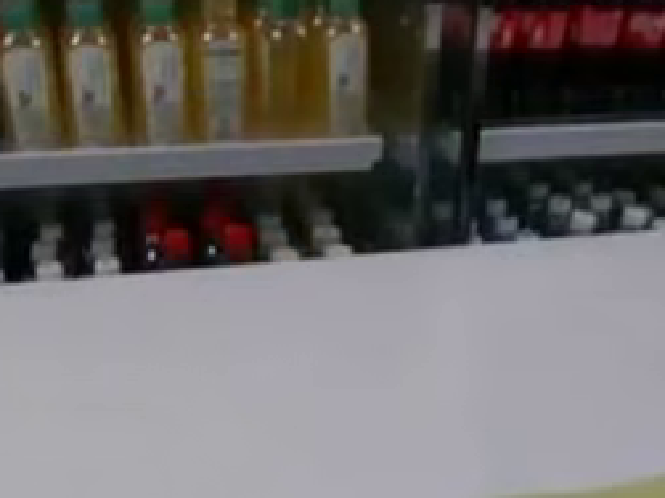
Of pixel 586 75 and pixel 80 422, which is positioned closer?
pixel 80 422

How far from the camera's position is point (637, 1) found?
1.127 m

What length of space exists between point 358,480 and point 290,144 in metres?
0.711

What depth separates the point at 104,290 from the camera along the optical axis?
50.4cm

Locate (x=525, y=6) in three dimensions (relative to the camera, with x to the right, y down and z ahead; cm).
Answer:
(23.4, -29.1, 108.8)

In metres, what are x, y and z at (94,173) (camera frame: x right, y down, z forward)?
(-0.266, -0.082, 0.979)

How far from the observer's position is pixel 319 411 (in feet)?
1.316

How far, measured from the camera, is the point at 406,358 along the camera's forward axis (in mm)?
448

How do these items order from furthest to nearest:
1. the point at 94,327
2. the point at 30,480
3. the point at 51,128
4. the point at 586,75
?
the point at 586,75 → the point at 51,128 → the point at 94,327 → the point at 30,480

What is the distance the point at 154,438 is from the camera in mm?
377

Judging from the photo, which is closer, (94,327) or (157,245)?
(94,327)

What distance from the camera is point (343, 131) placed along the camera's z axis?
1064 mm

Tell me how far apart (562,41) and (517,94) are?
83 millimetres

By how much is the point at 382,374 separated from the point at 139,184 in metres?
0.813

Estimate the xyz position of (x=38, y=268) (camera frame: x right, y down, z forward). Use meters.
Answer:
(-0.351, 0.025, 1.033)

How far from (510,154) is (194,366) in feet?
2.491

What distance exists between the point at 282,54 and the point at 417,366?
662 mm

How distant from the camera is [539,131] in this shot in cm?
110.6

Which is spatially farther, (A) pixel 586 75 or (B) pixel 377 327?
(A) pixel 586 75

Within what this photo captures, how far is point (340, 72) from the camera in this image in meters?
1.046

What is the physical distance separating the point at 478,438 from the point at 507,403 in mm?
34

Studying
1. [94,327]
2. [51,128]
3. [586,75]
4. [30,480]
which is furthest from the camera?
[586,75]

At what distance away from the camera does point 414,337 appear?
469mm
